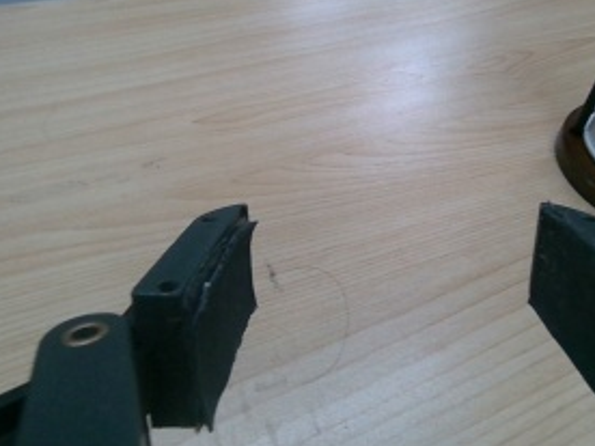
Question: Find which of the surface at (296,244) and the surface at (322,365) lies farther from the camera. Reply in plain English.
Answer: the surface at (296,244)

Question: Would you say the surface at (574,291) sits under 17 centimeters away from the camera? Write 1 for yes and 0 for no.
Answer: 1

Question: is the surface at (130,192) more distant from the lens than the surface at (522,289)
Write 1 for yes and 0 for no.
Answer: 1

Question: Looking at this photo, what's the depth of the surface at (471,78)? Reply in plain English.
Answer: I'd estimate 31.2 centimeters.

Question: How far away from the viewer does the surface at (514,212) sit? Reply in plain English.
Answer: It's about 24.0 centimeters away.

